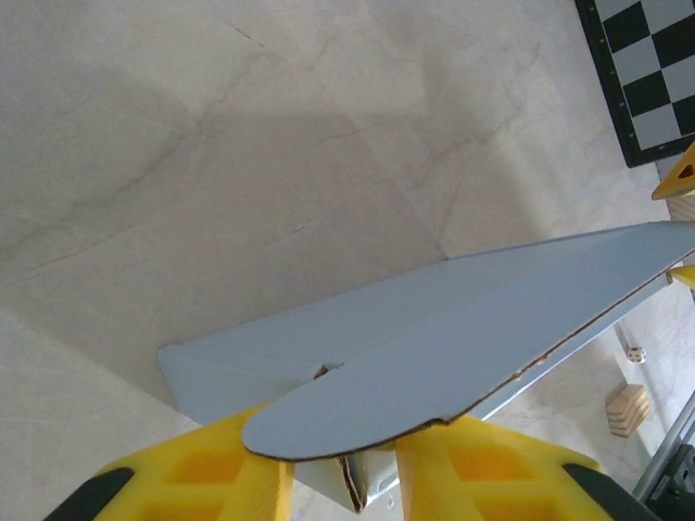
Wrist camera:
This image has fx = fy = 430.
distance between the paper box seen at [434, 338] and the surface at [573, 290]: 49 mm
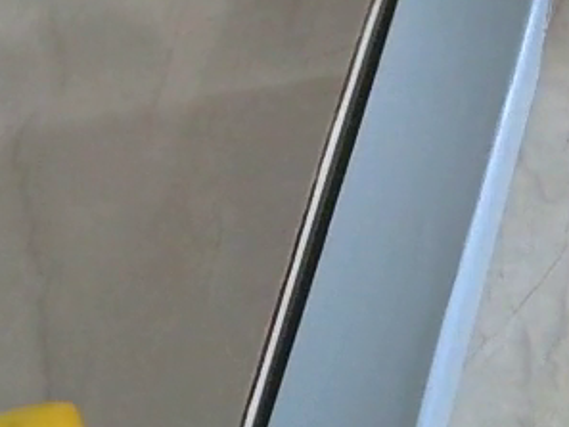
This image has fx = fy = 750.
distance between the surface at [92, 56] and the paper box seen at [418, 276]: 233 mm
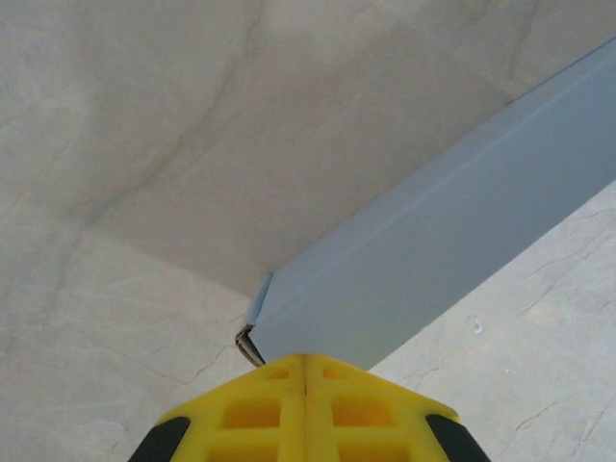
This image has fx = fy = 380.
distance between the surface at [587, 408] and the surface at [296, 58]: 298 mm
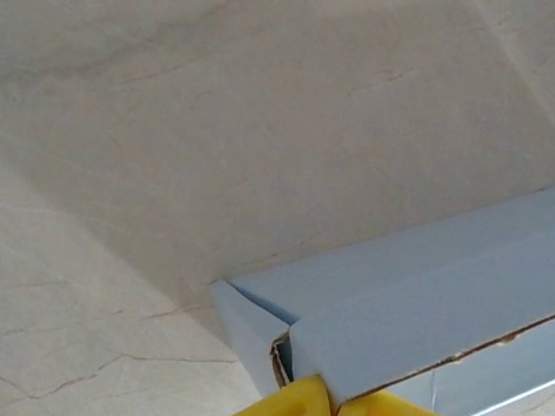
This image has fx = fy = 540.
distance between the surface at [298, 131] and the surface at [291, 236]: 47 mm
